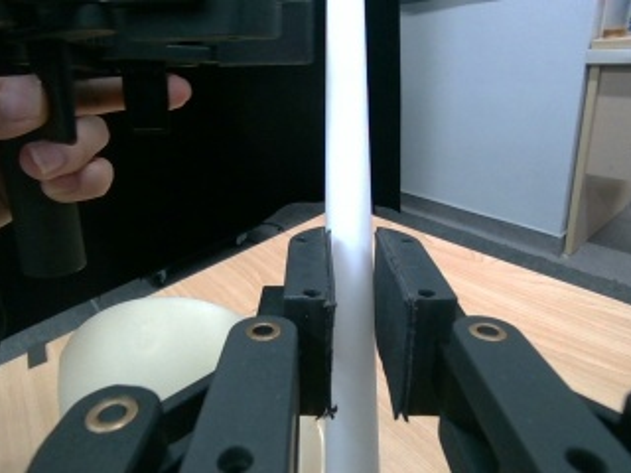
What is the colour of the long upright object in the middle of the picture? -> White
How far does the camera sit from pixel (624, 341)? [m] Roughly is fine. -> 0.4 metres.
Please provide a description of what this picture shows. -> The picture shows a long rod standing upright between the two jaws of a gripper above a wooden-looking surface, with a rounded object behind the gripper and a person's hand around a dark handle at the left.
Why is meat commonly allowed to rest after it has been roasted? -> Resting helps the meat retain its juices when it is carved.
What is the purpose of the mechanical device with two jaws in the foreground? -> It is normally used to grasp and hold objects.
